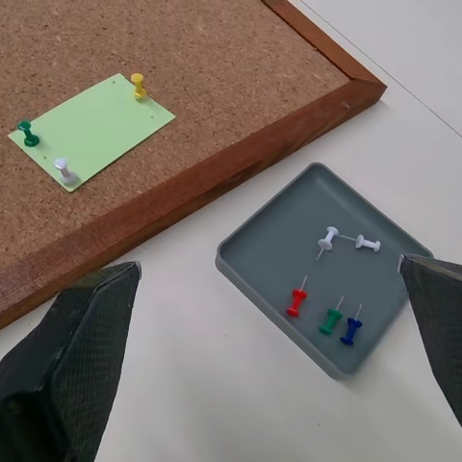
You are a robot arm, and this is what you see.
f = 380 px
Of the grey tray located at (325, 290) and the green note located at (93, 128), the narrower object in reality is the green note.
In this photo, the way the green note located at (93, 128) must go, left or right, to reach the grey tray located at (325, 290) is right.
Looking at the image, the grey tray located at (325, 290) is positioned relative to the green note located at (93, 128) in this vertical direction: down.
